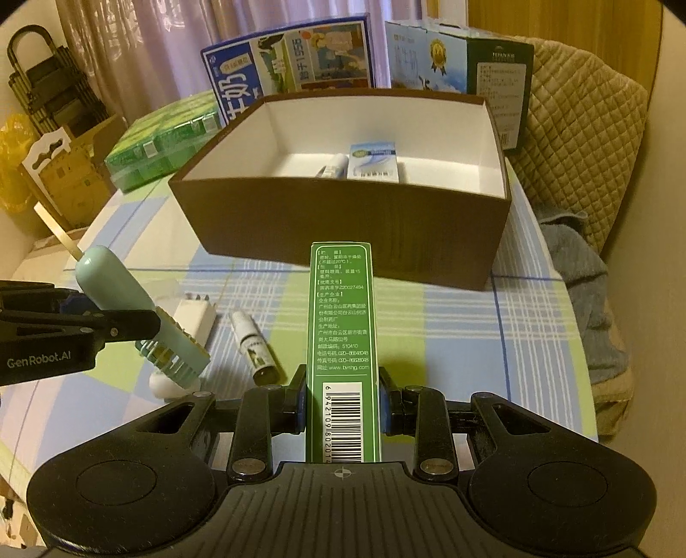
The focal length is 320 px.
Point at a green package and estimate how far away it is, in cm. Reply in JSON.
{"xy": [344, 431], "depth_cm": 10.8}
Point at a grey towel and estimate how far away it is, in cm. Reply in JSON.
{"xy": [582, 270], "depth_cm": 52.6}
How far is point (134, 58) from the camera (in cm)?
105.0
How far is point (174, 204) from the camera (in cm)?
48.3
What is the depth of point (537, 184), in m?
0.590
